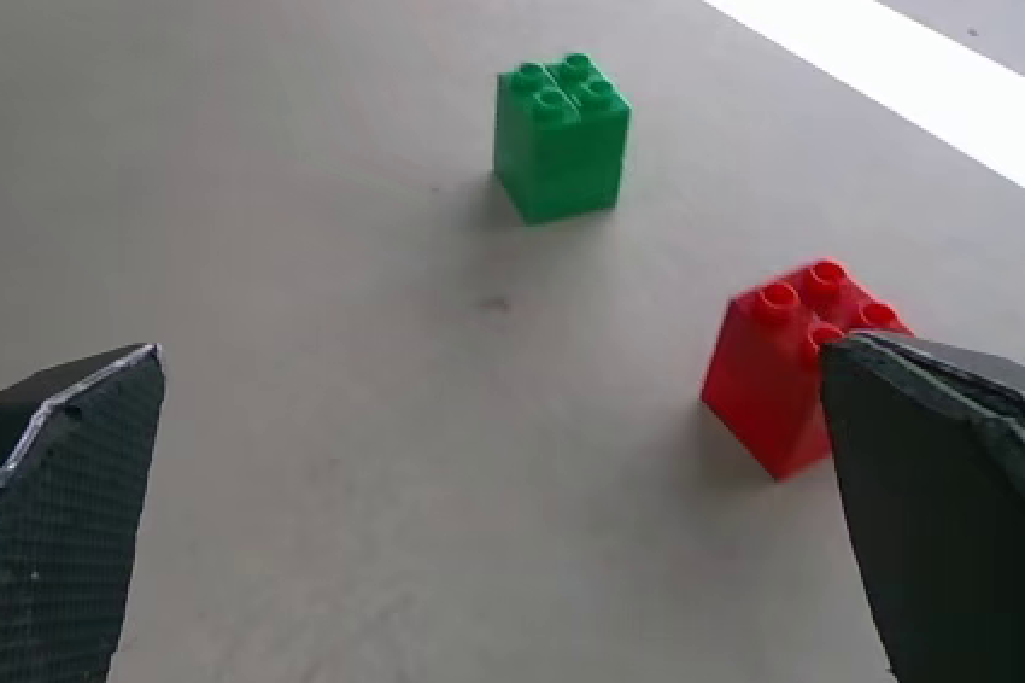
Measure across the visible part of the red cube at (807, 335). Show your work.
Actual size: about 4.8 cm
Opposite edges: (738, 439), (848, 274)
Size in the image = sqrt((848 - 738)^2 + (439 - 274)^2) = 198 px
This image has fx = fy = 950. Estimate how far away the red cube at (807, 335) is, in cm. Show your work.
Depth = focal length * actual size / size in the image = 950 * 4.8 / 198 = 23.0 cm
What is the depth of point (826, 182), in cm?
30.6
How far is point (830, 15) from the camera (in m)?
0.381
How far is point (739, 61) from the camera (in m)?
0.358
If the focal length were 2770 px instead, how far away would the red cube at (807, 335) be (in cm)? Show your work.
Depth = focal length * actual size / size in the image = 2770 * 4.8 / 198 = 67.2 cm
